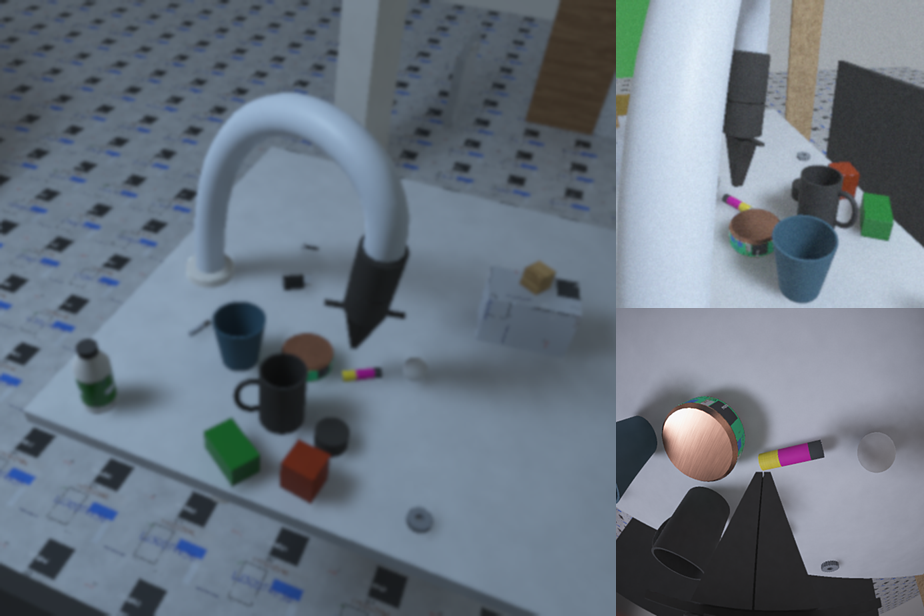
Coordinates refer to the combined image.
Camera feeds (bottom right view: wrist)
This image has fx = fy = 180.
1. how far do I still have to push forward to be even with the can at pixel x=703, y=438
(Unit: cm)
approx. 3.7 cm
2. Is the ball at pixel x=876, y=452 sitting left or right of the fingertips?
right
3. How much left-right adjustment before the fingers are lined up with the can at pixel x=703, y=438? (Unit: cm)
5.6 cm left
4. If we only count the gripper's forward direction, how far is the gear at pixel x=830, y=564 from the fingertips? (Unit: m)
approx. 0.006 m
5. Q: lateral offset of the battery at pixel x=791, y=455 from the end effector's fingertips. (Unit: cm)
2.4 cm right
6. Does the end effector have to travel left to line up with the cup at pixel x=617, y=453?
yep
